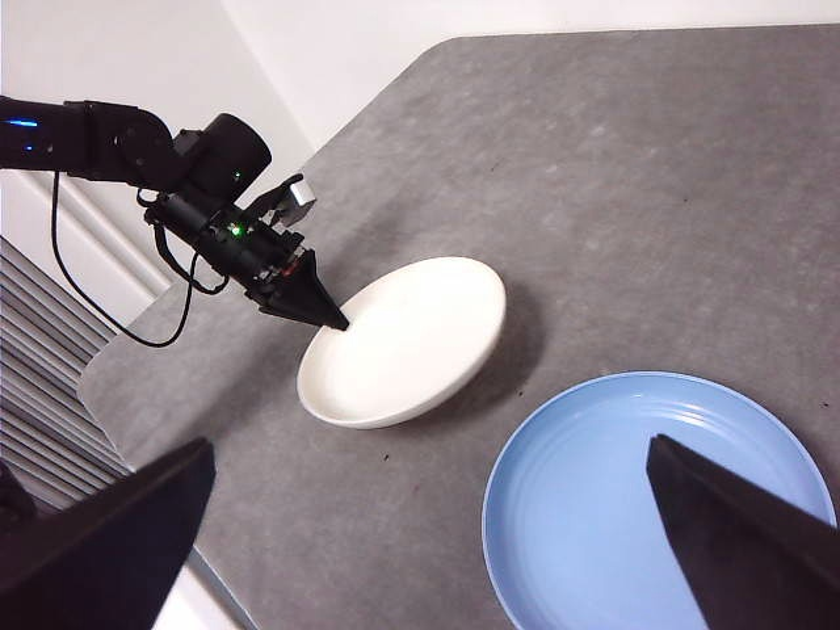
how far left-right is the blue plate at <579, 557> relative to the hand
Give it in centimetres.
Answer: Right by 9.2 centimetres
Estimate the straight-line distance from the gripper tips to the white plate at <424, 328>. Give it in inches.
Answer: About 16.0 inches
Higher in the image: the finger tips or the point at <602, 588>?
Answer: The finger tips
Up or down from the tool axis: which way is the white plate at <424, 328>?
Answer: Down
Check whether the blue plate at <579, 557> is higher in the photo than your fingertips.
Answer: No
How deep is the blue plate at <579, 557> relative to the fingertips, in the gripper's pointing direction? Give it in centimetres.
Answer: About 18.6 centimetres
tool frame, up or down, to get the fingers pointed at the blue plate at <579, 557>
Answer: Down
